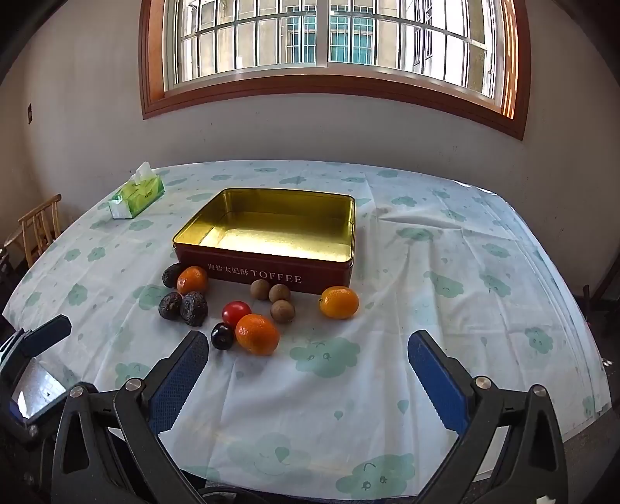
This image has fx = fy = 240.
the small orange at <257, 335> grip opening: 4.2 centimeters
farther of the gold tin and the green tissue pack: the green tissue pack
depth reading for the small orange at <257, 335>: 20.1 centimeters
